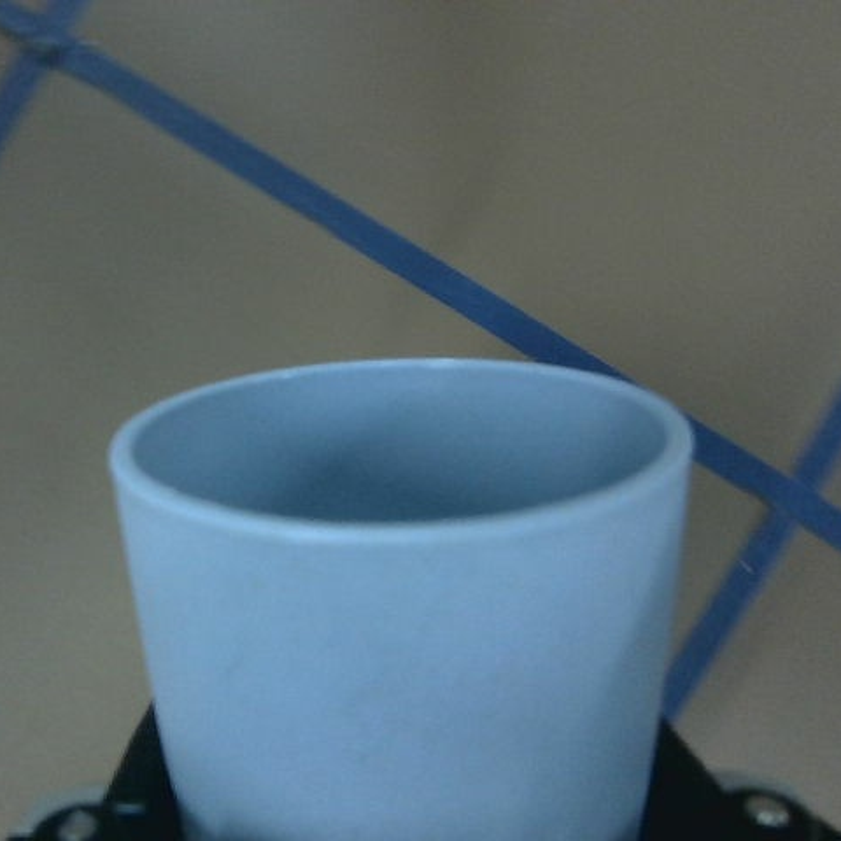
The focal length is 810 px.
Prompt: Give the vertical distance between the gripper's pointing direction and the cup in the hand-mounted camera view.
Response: In the wrist view, the vertical jog that puts the tool tip in line with the cup is 4.3 centimeters up.

